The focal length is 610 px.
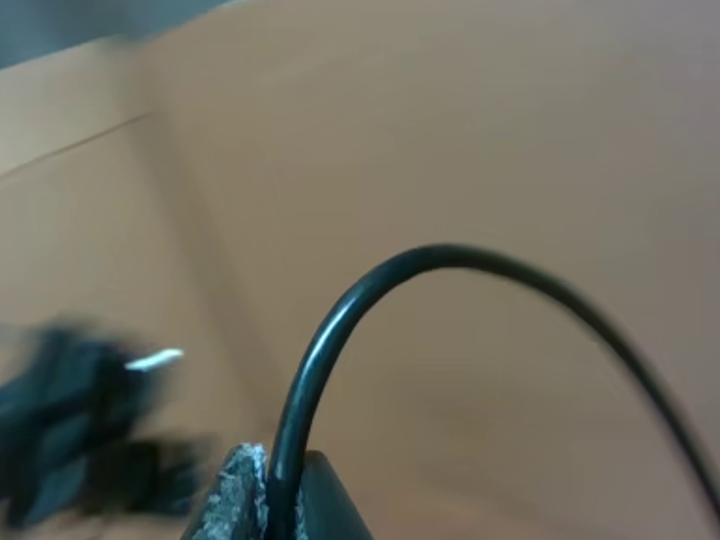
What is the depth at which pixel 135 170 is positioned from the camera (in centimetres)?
99.7

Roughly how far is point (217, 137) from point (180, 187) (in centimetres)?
19.4

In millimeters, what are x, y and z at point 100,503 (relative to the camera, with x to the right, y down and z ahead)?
(-169, 152, 379)

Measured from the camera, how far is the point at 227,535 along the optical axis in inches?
2.60

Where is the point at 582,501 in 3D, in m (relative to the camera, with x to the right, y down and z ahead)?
(0.279, 0.294, 0.808)

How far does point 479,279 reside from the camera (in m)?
0.720

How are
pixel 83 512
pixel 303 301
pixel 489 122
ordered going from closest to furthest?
1. pixel 83 512
2. pixel 489 122
3. pixel 303 301

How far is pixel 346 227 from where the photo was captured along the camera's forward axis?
0.817 meters

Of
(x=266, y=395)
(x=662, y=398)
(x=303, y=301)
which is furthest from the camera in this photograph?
(x=266, y=395)

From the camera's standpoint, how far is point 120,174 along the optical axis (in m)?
0.979

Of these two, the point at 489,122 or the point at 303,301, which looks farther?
the point at 303,301

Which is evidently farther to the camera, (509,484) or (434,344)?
(509,484)

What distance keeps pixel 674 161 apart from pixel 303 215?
0.479 m

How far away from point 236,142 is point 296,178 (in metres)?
0.120

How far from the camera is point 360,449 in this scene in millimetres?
1106

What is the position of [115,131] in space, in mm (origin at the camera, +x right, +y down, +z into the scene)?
(-411, -232, 974)

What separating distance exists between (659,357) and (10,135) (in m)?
0.903

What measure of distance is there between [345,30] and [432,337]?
1.327ft

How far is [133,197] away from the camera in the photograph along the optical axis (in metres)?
0.995

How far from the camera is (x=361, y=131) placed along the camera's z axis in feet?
2.342

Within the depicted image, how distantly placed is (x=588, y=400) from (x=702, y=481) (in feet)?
0.426

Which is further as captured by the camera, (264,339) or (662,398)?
(264,339)

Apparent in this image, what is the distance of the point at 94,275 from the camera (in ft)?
3.118
